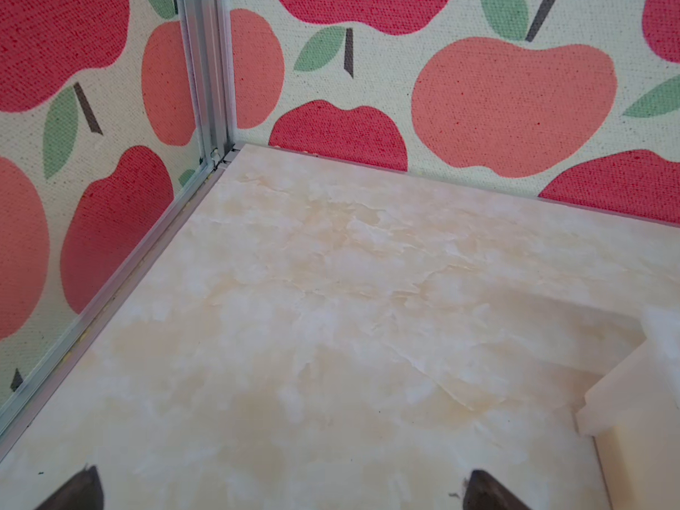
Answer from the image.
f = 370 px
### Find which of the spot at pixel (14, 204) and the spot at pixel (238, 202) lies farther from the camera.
the spot at pixel (238, 202)

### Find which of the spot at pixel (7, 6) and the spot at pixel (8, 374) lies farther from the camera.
the spot at pixel (8, 374)

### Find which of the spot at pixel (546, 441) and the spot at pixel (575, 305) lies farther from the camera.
the spot at pixel (575, 305)

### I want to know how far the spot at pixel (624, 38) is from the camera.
39.2 centimeters

